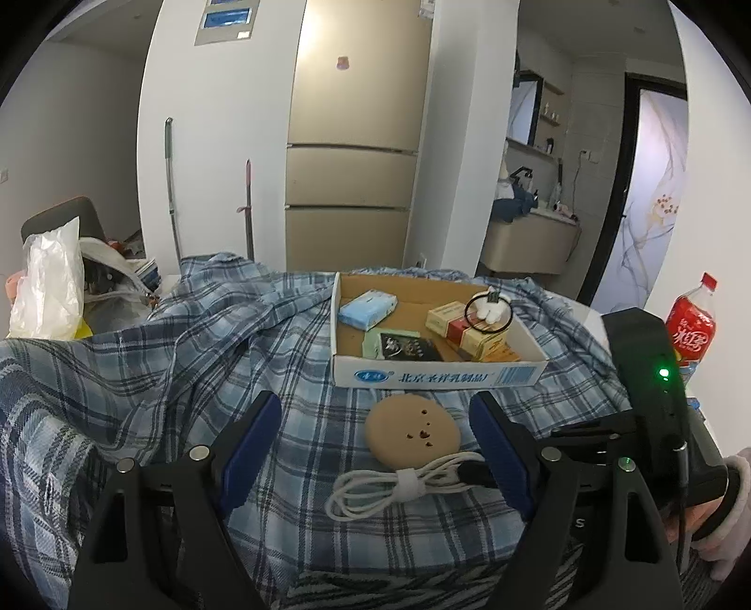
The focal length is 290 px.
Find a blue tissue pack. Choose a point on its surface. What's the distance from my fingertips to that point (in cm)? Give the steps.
Where the fingertips would meet: pixel (375, 391), depth ≈ 13.1 cm
Blue tissue pack: pixel (364, 312), depth ≈ 34.9 cm
Ahead = object depth - fingertip depth = 34.9 - 13.1 = 21.8 cm
Right of the fingertips ≈ -1.4 cm
Down from the fingertips ≈ -4.0 cm
Distance = sqrt(ahead^2 + right^2 + down^2) = sqrt(21.8^2 + (-1.4)^2 + (-4.0)^2) = 22.2 cm
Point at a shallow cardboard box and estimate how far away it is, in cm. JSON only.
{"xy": [418, 295], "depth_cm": 42.8}
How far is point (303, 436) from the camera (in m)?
0.223
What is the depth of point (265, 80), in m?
1.043
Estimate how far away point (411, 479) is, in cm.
17.5
